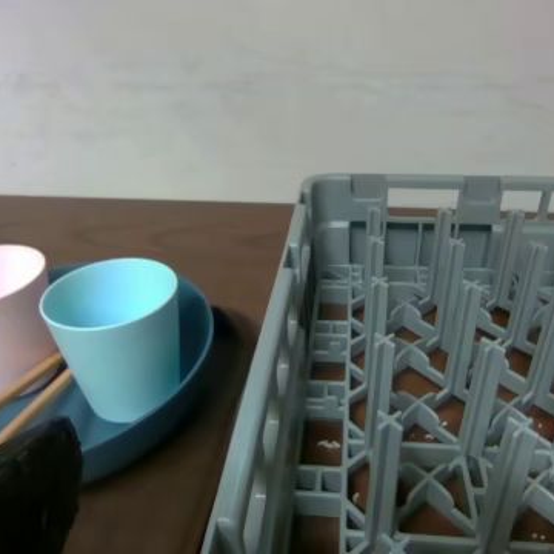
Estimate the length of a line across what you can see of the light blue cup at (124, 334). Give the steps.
True size ≈ 6.6 cm
Edge pixels: (68, 363), (177, 309)
Apparent size = √((177 − 68)² + (363 − 309)²) = 122 px
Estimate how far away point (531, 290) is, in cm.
32.7
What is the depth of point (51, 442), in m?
0.089
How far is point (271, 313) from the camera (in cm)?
19.8
